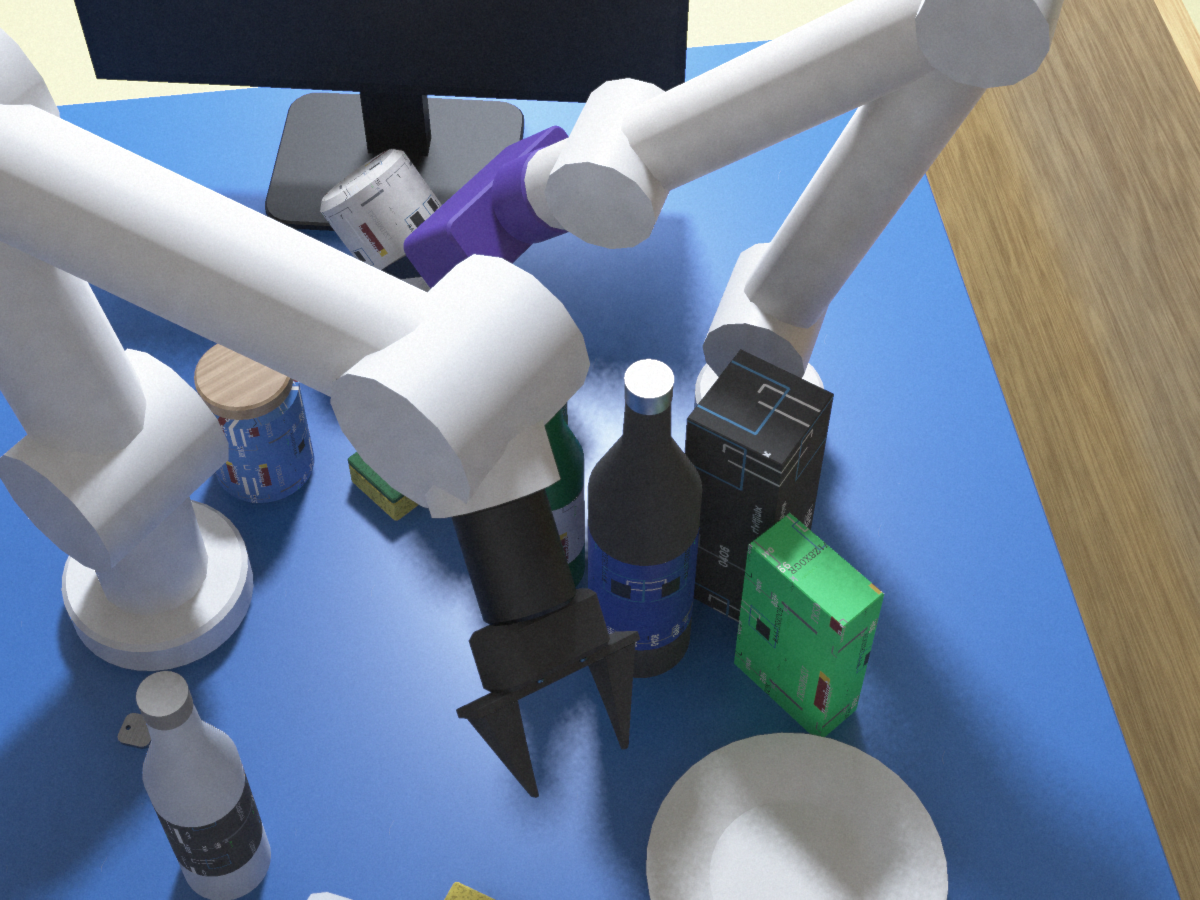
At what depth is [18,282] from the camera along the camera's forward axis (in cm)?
107.8

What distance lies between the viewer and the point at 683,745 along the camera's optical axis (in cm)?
128.5

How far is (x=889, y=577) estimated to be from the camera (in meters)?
1.371

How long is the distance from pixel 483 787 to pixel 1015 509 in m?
0.472

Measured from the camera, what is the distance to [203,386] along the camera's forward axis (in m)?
1.327

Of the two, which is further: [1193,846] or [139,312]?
[139,312]

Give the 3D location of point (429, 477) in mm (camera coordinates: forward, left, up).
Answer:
(1031, 98, -16)

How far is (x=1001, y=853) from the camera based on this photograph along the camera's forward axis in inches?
48.68

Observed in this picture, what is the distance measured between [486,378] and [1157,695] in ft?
2.305

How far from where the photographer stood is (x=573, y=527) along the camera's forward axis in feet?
4.261

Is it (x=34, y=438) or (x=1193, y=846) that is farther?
(x=1193, y=846)

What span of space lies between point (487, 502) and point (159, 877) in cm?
40.5

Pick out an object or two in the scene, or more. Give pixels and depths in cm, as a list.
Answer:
- bottle (200, 793): 109.9 cm
- jar (256, 425): 132.9 cm

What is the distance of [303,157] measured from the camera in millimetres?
1628

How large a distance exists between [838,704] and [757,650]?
0.068 m

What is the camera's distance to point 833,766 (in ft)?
4.129

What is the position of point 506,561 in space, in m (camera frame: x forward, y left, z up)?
(1.038, 0.054, -0.064)

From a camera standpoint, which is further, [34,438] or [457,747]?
[457,747]
